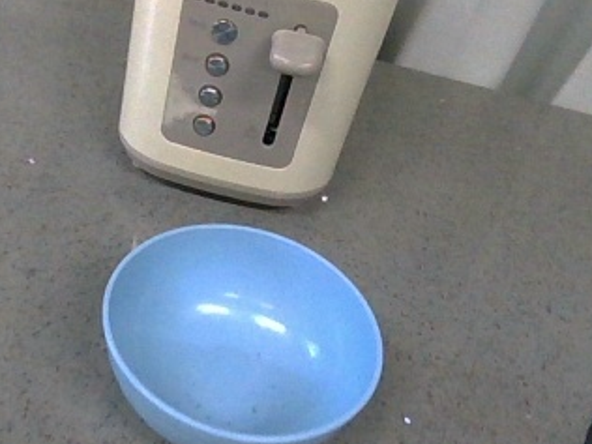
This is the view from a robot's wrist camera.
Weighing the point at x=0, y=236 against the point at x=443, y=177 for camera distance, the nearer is the point at x=0, y=236.
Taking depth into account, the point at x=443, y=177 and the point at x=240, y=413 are 12.1 in apart.
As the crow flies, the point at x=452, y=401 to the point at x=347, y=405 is 4.0 in.
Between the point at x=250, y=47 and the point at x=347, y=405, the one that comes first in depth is the point at x=347, y=405.
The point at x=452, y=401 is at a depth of 16.7 in.
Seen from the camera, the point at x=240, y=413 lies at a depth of 14.7 in.
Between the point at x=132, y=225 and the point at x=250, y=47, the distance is 5.3 in.
